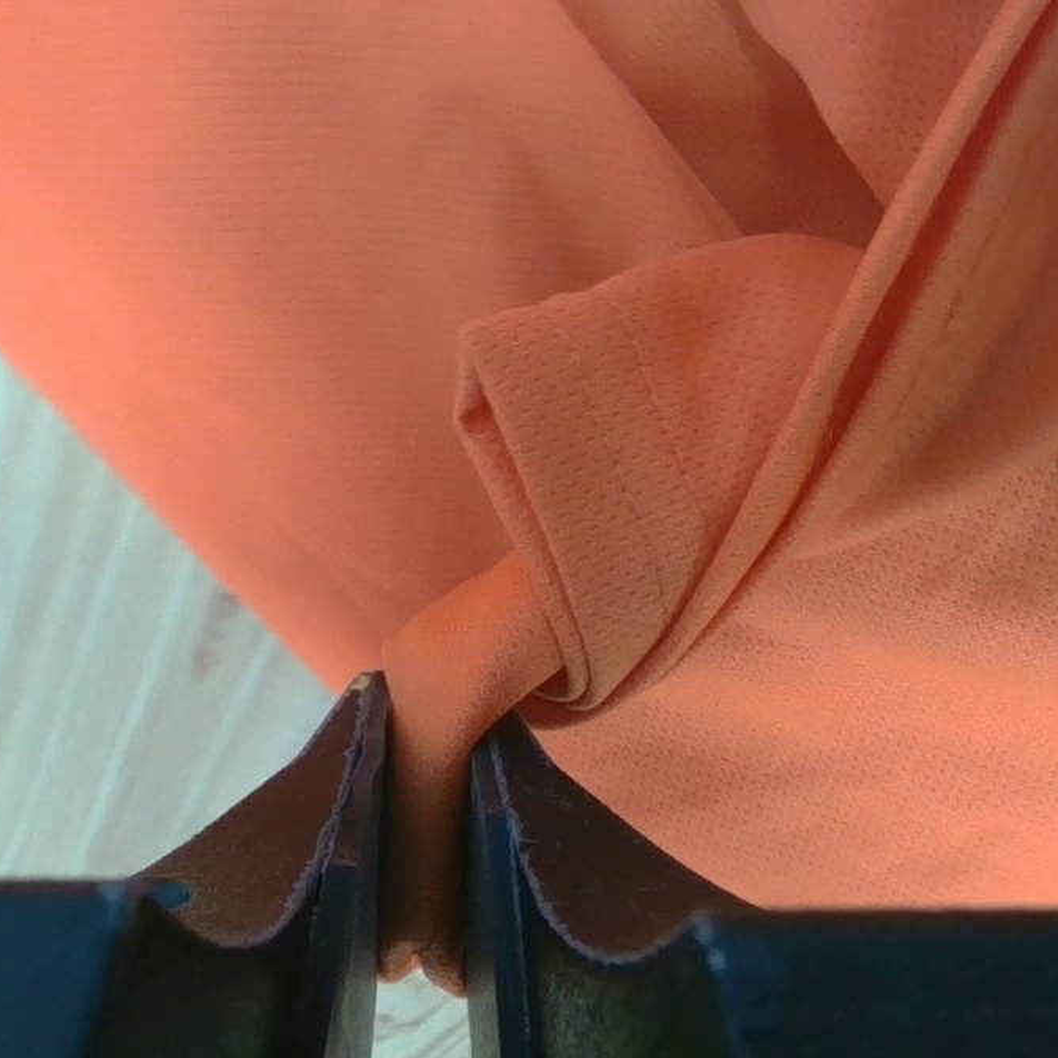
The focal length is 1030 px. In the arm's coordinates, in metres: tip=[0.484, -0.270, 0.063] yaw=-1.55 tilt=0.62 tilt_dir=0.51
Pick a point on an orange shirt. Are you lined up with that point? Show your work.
Orange shirt: pixel (949, 592)
Going straight down, the gripper lands at: (504, 606)
Offset right in the image: about 0.067 m
Offset up in the image: about 0.023 m
Image right, in the arm's axes = (cos(yaw), sin(yaw)) = (cos(-1.55), sin(-1.55)) = (0.021, -1.000)
Image up, in the arm's axes = (-sin(yaw), cos(yaw)) = (1.000, 0.021)
Move = offset right * image right + offset up * image up = 0.067 * (0.021, -1.000) + 0.023 * (1.000, 0.021) = (0.024, -0.067) m
Goal = tip + move = (0.484, -0.270) + (0.024, -0.067) = (0.508, -0.337) m
Length of the move = sqrt(0.024^2 + (-0.067)^2) = 0.071 m
Lined up (within 0.02 m)? 0.071 >= 0.02, so no
